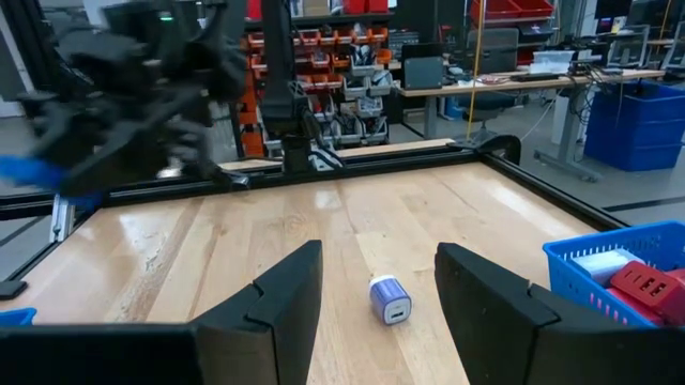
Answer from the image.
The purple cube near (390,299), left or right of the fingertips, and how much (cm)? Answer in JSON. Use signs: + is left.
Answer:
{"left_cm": -3.0}
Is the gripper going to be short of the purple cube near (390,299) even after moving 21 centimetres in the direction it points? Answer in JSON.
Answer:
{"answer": false}
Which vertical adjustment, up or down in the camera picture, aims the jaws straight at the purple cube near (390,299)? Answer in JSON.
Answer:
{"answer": "down"}
